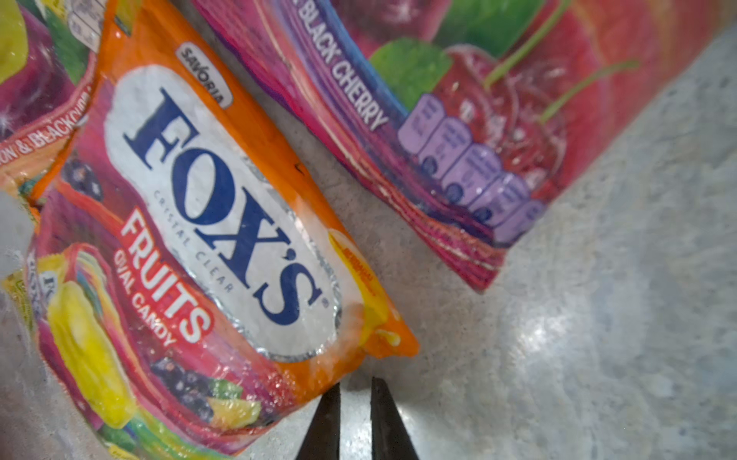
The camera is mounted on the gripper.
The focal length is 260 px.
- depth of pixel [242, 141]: 7.7 cm
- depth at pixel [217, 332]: 7.9 cm
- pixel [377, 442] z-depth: 6.9 cm
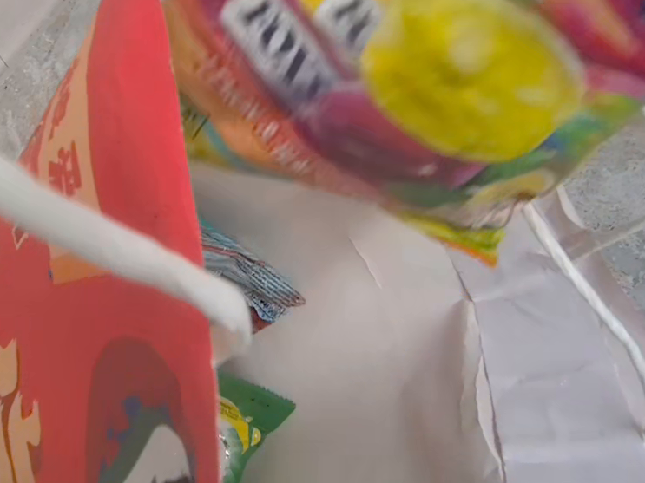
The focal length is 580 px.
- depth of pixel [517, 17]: 13.4 cm
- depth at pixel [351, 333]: 36.5 cm
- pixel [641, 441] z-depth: 33.2 cm
